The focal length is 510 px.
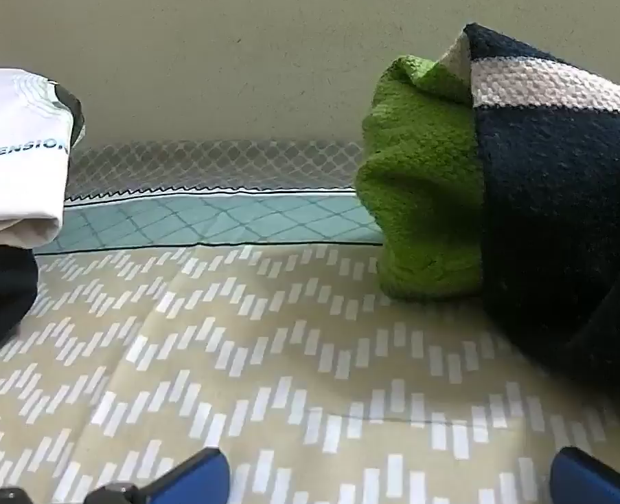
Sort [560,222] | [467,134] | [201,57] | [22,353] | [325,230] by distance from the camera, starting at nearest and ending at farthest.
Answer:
[560,222], [467,134], [22,353], [325,230], [201,57]

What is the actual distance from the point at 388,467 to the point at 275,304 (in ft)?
0.326

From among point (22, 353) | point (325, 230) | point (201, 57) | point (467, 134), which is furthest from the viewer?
point (201, 57)

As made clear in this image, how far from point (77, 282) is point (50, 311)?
27 millimetres

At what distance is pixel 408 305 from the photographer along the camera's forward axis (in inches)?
8.41

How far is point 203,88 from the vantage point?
17.25 inches

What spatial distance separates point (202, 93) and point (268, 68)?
0.208 feet

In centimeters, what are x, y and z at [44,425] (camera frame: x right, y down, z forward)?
(-10.5, 6.1, 17.1)

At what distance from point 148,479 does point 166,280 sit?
0.410 ft

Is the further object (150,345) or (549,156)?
(150,345)

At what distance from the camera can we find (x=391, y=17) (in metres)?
0.393

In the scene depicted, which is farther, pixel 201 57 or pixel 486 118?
pixel 201 57

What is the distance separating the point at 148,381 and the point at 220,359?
3.0 centimetres

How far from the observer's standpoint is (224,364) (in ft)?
0.628

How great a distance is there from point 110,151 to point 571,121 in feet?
1.277

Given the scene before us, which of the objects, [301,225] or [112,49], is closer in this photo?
[301,225]

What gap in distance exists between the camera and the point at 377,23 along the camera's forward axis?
1.301 ft

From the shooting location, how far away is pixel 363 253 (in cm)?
25.8

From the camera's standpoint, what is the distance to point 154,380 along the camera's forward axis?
188 millimetres

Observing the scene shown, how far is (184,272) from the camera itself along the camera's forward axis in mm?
261

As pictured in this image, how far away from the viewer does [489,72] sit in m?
0.163

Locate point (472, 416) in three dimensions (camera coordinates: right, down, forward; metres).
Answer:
(0.052, 0.053, 0.154)

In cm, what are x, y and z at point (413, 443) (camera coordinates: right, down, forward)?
(3.1, 5.9, 14.8)
